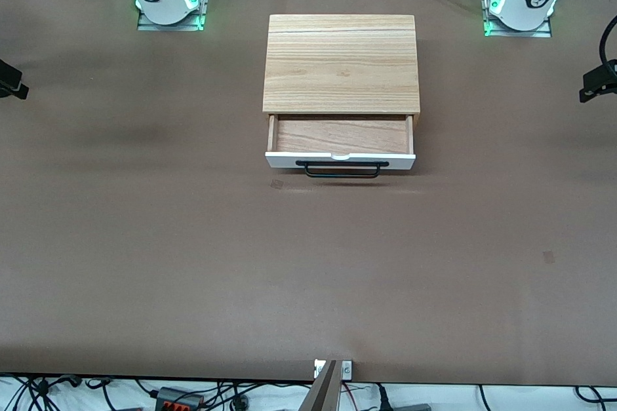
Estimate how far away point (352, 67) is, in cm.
97.6
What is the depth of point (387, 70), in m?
0.971
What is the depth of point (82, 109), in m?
1.182
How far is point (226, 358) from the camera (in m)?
0.974
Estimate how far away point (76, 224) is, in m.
1.079
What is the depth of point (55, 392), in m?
0.956
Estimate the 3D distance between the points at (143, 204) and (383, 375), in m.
0.720
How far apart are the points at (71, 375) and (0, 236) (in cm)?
40.1
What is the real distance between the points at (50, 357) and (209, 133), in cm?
63.9
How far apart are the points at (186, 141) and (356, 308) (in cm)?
62.3
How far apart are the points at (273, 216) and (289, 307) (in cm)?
22.6
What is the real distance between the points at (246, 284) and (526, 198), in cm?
73.4
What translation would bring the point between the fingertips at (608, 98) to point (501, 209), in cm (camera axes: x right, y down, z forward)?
-2.2, 21.0, 39.7
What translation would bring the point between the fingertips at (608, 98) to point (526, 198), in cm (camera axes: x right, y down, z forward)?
4.6, 18.2, 41.0
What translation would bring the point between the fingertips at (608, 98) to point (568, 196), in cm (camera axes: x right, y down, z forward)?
15.5, 17.7, 40.9
